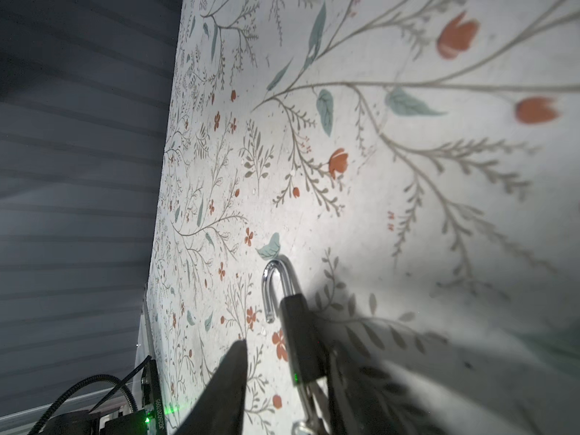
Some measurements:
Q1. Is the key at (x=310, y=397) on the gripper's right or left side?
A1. Right

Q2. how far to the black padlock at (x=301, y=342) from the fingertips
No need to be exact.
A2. Around 1 cm

